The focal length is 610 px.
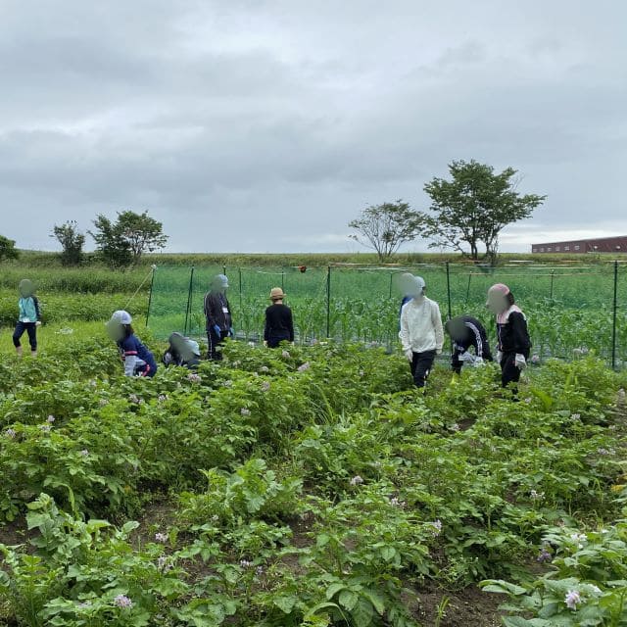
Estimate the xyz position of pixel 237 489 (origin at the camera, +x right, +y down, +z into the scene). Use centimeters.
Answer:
(-45, 103, 358)

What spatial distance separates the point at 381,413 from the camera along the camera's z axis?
568cm

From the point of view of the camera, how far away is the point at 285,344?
8086mm

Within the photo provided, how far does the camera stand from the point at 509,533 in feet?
11.9

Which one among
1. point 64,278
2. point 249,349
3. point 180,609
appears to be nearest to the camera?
point 180,609

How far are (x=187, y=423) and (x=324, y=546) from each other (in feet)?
6.97

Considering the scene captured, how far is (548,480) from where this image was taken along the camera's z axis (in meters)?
4.20

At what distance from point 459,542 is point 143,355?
4541 mm

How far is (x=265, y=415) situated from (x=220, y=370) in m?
0.79

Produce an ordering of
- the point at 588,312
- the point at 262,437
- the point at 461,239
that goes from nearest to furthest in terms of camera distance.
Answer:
the point at 262,437 → the point at 588,312 → the point at 461,239

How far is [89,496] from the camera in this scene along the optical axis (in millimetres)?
3949

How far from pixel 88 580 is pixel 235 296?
11.9 meters

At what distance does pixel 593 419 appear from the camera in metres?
6.54

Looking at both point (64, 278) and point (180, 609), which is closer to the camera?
point (180, 609)

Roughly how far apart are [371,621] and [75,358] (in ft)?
23.9

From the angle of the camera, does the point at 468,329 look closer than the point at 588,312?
Yes

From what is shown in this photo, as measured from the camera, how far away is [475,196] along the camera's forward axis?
35812mm

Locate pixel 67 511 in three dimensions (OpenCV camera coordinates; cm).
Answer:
(-158, 127, 391)

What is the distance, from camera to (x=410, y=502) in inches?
150

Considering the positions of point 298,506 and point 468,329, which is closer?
point 298,506

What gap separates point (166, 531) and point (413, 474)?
1783 mm

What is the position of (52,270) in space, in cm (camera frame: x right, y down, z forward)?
(-1360, -222, 3170)

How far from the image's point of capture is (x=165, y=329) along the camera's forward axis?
14.2 m
